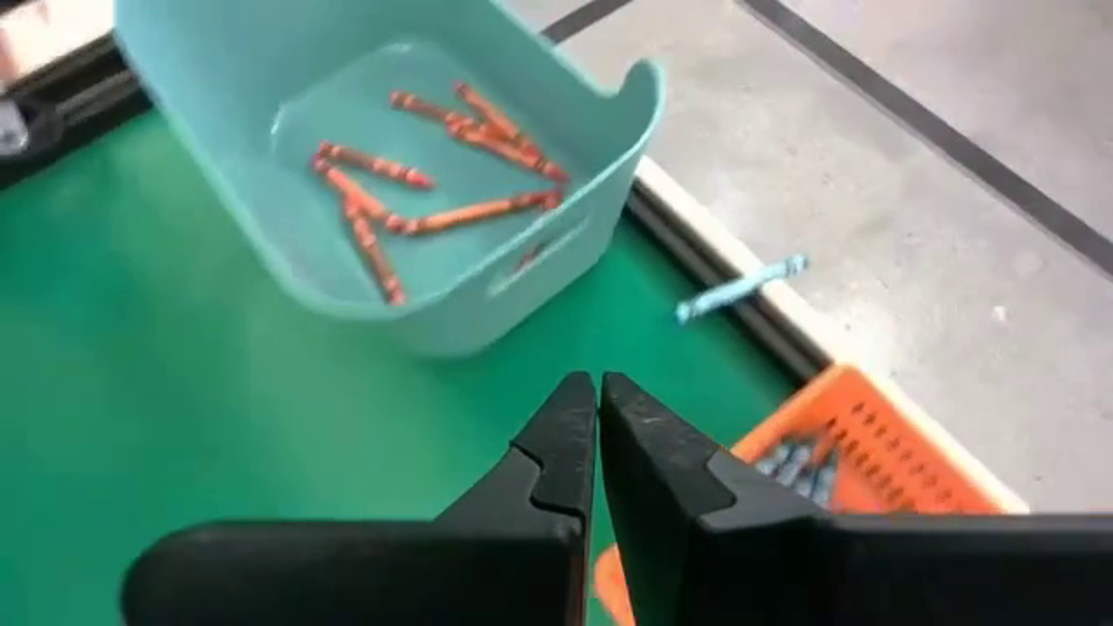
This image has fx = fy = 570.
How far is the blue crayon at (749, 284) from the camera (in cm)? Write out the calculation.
Actual span ≈ 8.1 cm
Endpoints: (677, 315), (807, 260)
Apparent span = √((807 - 677)² + (315 - 260)²) = 141 px
Depth = focal length · actual span / apparent span = 570 · 8.1 / 141 = 32.7 cm
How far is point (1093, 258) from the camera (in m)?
1.200
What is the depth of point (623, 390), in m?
0.097
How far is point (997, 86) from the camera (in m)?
1.406
